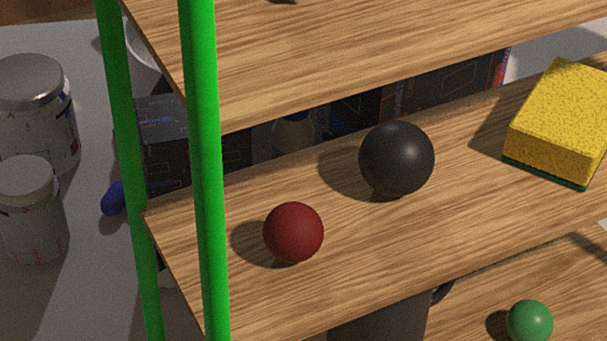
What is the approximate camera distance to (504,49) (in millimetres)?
910

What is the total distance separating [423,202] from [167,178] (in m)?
0.248

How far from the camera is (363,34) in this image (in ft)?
1.642

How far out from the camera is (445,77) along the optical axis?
87.0cm

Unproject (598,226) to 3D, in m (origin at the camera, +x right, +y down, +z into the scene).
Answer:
(0.305, 0.058, 0.952)

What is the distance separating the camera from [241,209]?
0.681 meters

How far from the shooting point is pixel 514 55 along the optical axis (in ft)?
3.861

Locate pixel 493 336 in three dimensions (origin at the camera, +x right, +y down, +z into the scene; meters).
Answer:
(0.176, 0.154, 0.849)

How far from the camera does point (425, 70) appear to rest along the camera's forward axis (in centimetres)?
49.1

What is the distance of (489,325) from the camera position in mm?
858

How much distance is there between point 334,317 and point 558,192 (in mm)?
212

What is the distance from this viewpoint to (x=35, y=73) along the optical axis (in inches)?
37.10

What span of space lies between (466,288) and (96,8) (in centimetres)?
48.6

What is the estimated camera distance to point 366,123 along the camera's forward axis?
860 mm

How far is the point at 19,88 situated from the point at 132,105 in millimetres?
358

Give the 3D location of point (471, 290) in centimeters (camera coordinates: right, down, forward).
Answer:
(16.2, 11.6, 88.8)
